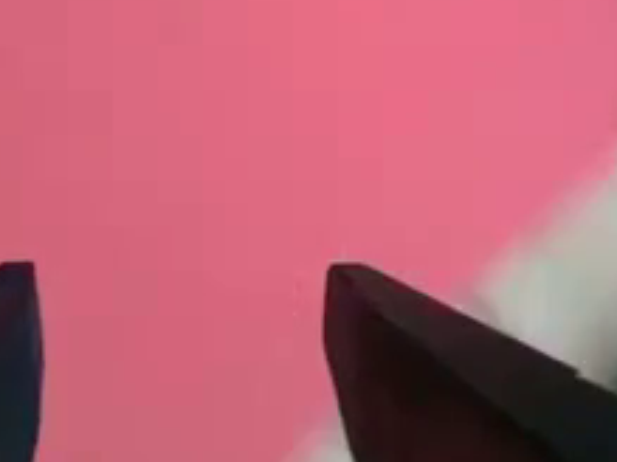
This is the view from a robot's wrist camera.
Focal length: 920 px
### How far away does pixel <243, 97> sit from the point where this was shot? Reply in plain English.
Along the camera's viewing axis, pixel <243, 97> is 0.239 m out.

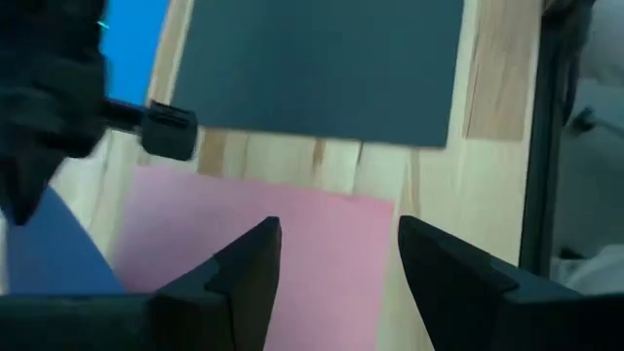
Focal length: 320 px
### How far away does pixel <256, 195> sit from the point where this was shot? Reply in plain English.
Along the camera's viewing axis, pixel <256, 195> is 0.320 m out.

